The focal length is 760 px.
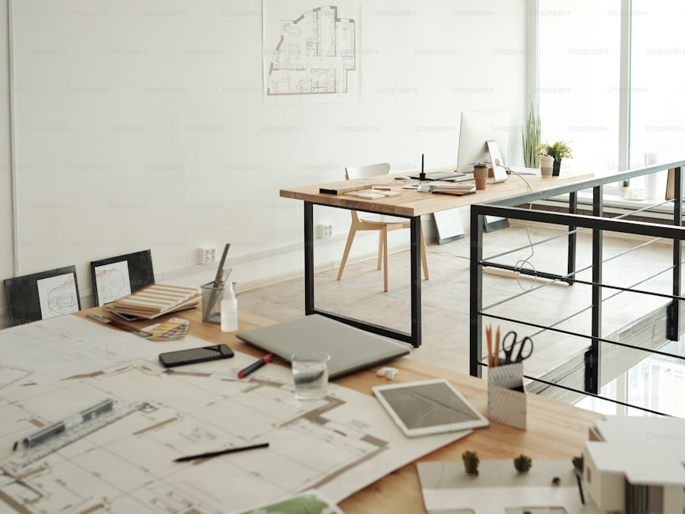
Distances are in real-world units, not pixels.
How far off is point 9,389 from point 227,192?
145 inches

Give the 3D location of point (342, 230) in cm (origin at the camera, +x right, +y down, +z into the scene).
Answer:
(0, -22, 615)

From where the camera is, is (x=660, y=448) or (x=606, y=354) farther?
(x=606, y=354)

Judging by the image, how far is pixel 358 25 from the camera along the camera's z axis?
19.6 feet

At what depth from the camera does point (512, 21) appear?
750 cm

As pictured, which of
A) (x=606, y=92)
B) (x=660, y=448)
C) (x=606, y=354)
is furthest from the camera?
(x=606, y=92)

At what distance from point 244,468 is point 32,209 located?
3.44m

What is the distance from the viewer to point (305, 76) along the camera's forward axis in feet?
18.5

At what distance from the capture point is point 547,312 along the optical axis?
4.91 m

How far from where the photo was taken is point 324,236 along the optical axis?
19.6ft

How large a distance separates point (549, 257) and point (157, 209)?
128 inches

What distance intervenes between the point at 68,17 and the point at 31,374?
10.3 ft

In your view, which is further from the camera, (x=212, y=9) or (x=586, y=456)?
(x=212, y=9)

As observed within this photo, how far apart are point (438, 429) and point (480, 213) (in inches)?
51.2

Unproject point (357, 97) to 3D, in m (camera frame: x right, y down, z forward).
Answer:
(0.12, -1.27, 6.06)

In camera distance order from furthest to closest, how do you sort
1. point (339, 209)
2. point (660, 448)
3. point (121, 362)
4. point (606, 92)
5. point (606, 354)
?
1. point (606, 92)
2. point (339, 209)
3. point (606, 354)
4. point (121, 362)
5. point (660, 448)

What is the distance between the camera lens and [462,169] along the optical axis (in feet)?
16.7

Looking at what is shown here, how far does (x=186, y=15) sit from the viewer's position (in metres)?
4.88

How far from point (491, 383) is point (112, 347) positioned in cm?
96

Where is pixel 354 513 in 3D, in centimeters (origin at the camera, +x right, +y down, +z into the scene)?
(2, 39, 116)

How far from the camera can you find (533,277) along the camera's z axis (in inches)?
229

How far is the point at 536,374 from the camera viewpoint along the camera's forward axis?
12.8ft

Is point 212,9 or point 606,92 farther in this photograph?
point 606,92
